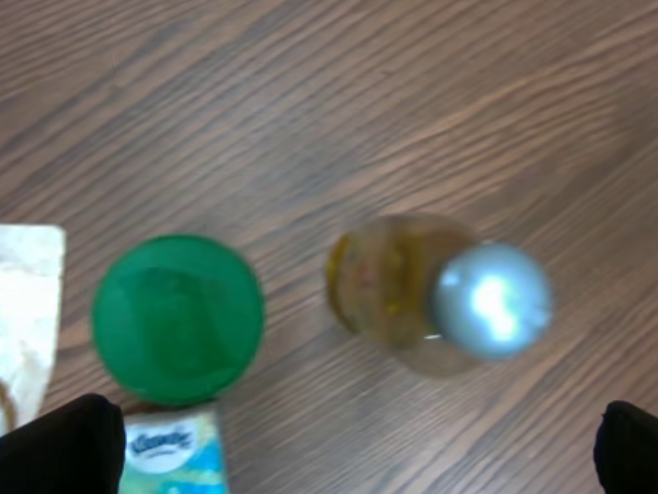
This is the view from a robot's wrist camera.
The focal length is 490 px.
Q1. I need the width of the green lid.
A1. approximately 2.5 inches

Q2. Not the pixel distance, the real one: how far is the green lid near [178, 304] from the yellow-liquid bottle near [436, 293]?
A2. approximately 4.2 inches

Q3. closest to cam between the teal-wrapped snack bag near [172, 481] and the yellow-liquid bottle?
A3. the yellow-liquid bottle

